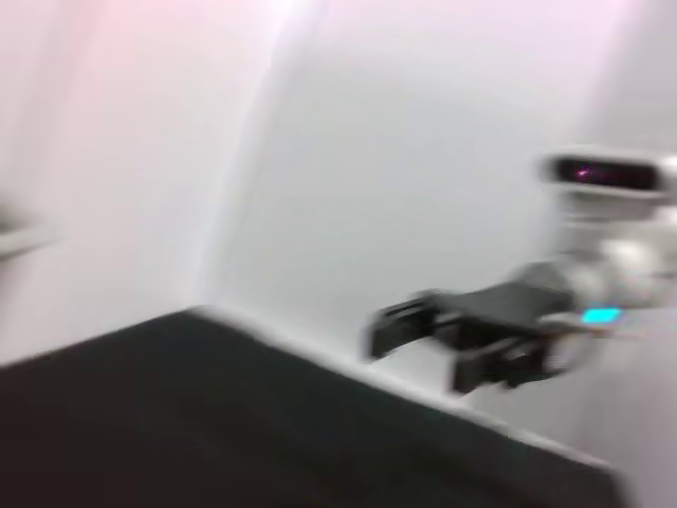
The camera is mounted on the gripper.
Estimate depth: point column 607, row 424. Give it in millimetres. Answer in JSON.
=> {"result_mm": 834}
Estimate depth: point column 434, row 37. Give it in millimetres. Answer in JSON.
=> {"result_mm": 807}
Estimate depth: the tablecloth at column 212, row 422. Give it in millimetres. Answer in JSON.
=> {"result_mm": 615}
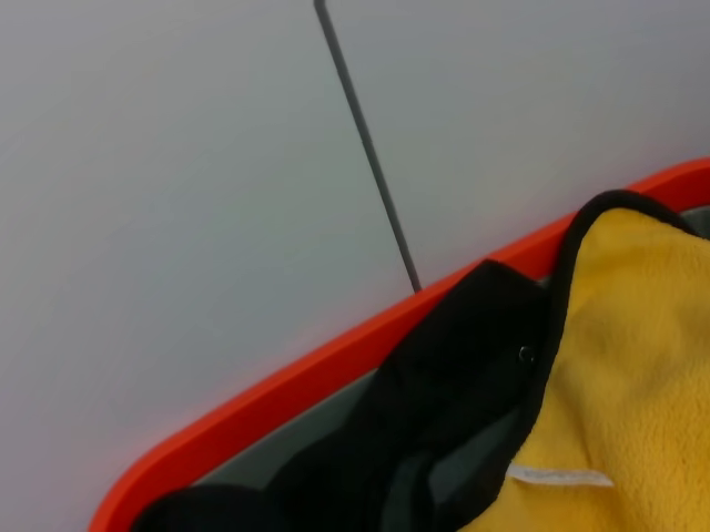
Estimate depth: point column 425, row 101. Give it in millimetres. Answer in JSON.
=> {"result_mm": 395}
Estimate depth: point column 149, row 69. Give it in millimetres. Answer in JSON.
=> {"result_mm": 327}
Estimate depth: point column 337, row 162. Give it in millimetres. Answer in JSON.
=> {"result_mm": 388}
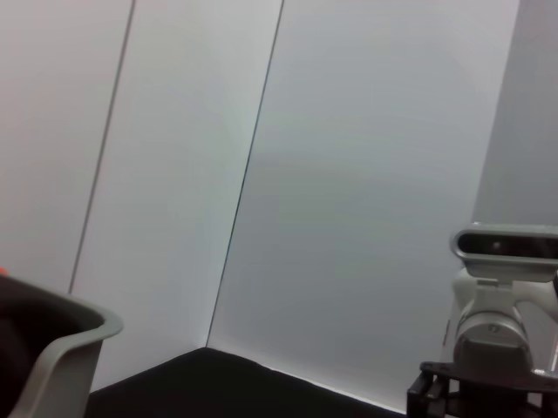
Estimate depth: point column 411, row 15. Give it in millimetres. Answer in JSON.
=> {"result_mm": 893}
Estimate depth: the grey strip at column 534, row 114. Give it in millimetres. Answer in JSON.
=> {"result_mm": 1358}
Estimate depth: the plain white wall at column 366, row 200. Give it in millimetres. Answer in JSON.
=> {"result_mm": 889}
